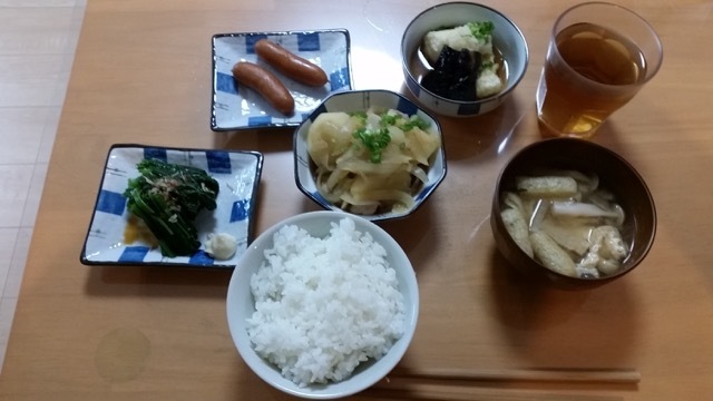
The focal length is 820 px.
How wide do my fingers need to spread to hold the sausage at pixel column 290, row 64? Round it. I'd say 2 centimetres.
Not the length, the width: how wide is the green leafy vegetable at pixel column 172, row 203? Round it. 7 centimetres or so.
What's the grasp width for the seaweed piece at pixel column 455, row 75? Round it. My estimate is 5 centimetres.
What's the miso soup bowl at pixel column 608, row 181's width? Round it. Close to 12 centimetres.
